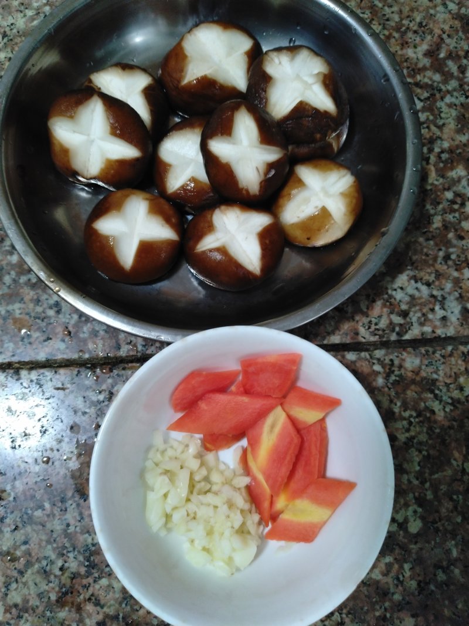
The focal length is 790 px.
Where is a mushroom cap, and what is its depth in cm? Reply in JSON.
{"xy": [97, 139], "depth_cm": 35.7}
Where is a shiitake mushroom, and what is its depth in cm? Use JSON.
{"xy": [301, 100], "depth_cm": 36.0}
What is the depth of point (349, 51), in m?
0.383
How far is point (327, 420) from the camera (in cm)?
34.2
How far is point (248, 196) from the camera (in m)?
0.356
